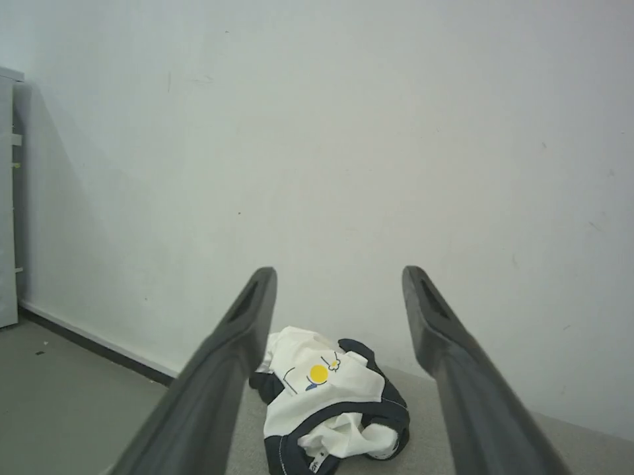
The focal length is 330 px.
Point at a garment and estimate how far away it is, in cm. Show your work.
Position in the image: (339, 417)
Edges: (267, 409), (390, 382)
Span in the image = sqrt((390 - 267)^2 + (409 - 382)^2) = 126 px
True span ≈ 14.3 cm
Depth = focal length * true span / span in the image = 330 * 14.3 / 126 = 37.5 cm
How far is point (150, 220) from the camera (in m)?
0.893
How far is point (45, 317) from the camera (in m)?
1.117
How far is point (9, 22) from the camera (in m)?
0.996
